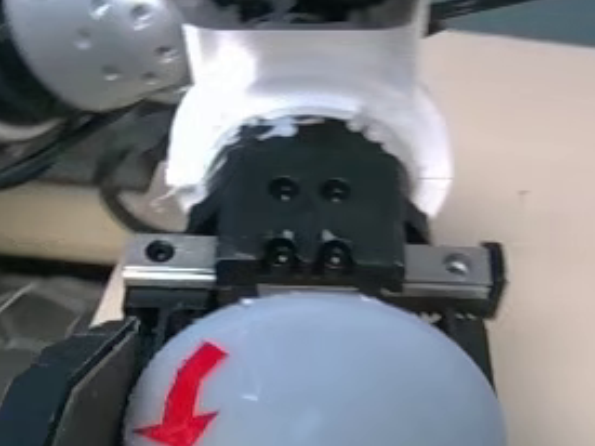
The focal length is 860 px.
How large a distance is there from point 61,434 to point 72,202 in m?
1.29

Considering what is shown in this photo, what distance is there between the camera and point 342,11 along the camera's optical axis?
0.17m

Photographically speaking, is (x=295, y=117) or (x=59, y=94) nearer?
(x=295, y=117)

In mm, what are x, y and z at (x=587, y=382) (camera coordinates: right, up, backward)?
(142, -78, -413)

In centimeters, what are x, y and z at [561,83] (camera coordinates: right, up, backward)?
(19.9, 10.4, -65.6)

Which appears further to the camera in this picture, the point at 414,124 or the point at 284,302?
the point at 414,124

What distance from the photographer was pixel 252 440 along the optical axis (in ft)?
0.36

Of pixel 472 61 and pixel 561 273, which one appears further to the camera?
pixel 472 61

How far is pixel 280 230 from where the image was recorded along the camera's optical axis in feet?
0.58

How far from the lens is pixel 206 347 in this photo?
12.2 centimetres

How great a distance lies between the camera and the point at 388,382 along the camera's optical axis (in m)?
0.12

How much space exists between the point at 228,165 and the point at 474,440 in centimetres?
10.0

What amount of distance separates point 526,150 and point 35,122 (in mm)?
357

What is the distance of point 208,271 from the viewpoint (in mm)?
177

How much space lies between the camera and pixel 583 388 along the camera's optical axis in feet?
1.34

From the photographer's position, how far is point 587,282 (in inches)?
18.63

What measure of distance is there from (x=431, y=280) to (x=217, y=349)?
0.07 m
